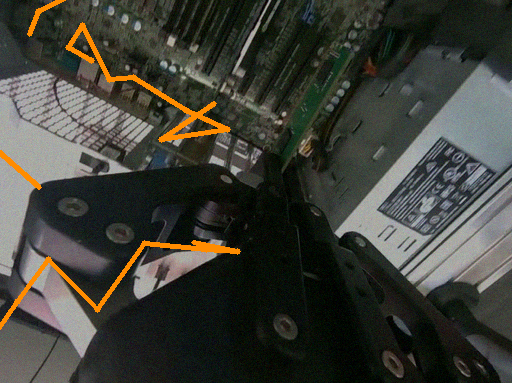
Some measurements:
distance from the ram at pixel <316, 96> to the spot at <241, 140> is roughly 19.9 cm
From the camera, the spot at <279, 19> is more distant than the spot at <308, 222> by 17.5 cm.
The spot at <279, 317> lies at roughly 6.7 cm from the camera.
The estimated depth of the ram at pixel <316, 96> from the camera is 16.0 cm.
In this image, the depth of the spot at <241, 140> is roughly 35.4 cm.
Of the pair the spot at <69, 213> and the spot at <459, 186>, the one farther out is the spot at <459, 186>.
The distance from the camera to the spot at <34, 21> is 30.5 cm.
